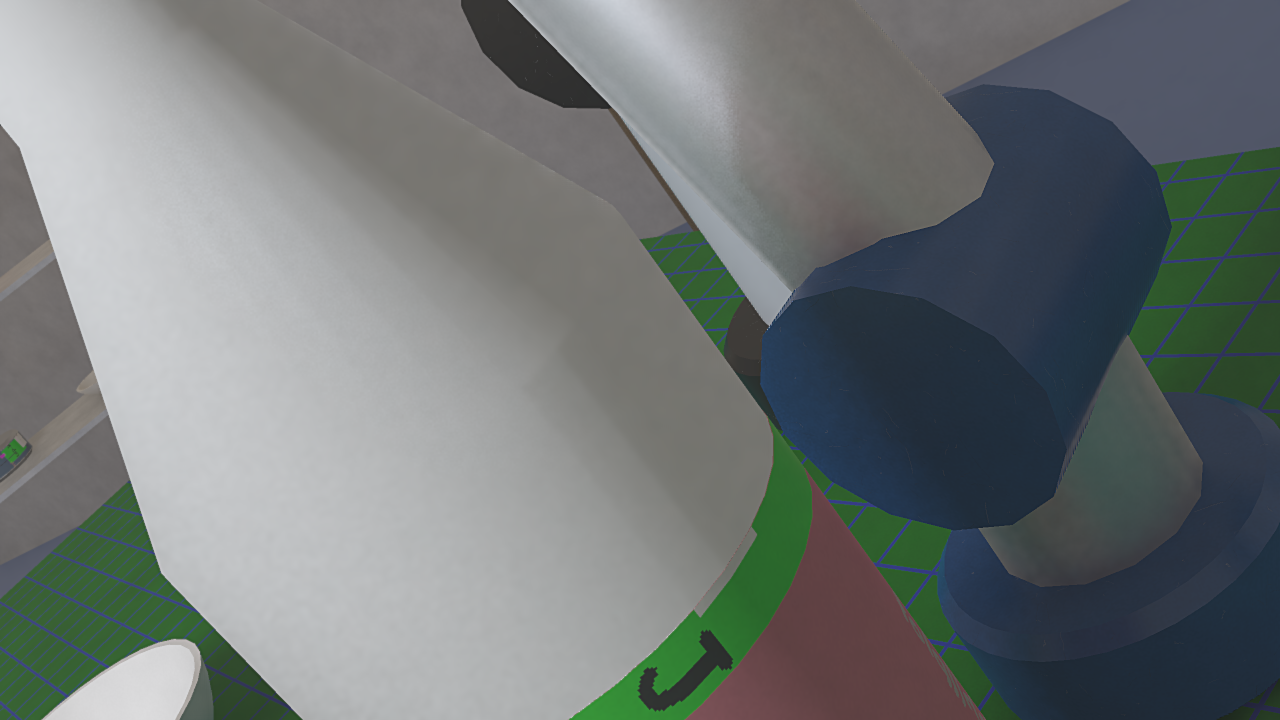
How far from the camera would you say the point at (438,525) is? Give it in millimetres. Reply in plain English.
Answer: The scene depth at the point at (438,525) is 168 millimetres.
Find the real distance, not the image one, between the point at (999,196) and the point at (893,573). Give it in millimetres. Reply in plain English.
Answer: A string stretched from the point at (999,196) to the point at (893,573) would measure 164 millimetres.
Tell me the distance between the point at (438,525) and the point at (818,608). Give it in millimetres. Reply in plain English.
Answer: The Euclidean distance from the point at (438,525) to the point at (818,608) measures 55 millimetres.
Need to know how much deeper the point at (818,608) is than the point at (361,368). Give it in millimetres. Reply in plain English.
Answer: From the viewpoint, the point at (818,608) is farther than the point at (361,368) by approximately 29 millimetres.
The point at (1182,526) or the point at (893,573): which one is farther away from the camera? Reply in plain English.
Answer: In this photo, of the point at (1182,526) and the point at (893,573), the more distant one is the point at (893,573).
